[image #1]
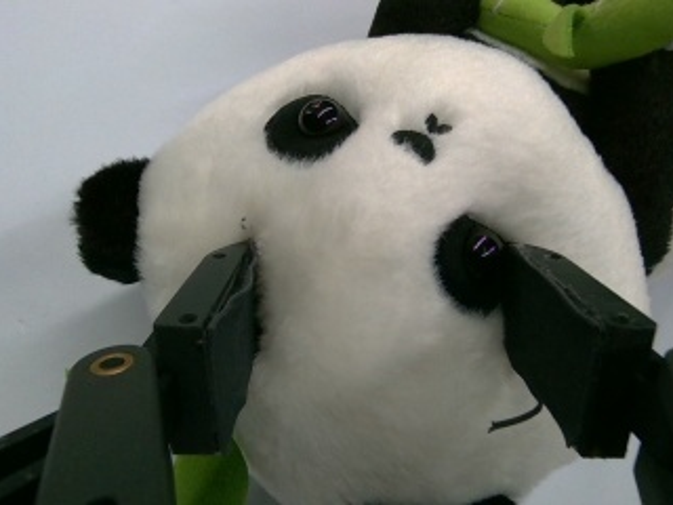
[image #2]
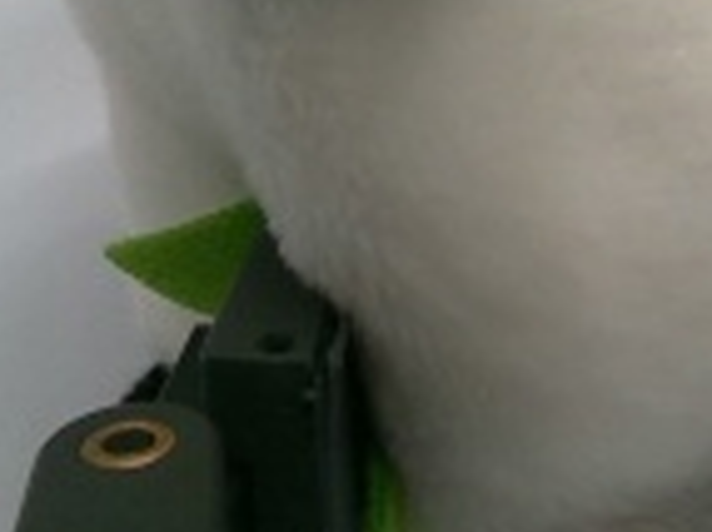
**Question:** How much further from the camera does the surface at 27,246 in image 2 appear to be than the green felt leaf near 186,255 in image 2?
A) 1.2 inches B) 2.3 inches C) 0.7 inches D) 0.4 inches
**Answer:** B)

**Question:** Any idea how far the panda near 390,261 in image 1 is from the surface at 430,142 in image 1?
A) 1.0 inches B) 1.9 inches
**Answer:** A)

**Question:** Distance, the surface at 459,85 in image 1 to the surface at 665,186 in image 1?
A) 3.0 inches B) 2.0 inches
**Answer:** A)

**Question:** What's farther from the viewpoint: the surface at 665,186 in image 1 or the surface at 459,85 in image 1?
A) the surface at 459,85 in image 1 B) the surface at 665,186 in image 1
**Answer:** B)

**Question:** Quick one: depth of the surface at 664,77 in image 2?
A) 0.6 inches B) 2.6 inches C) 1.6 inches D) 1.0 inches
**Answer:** B)

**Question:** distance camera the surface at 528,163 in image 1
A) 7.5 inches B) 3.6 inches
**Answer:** B)

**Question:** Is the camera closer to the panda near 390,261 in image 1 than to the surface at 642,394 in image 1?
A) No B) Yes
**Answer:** A)

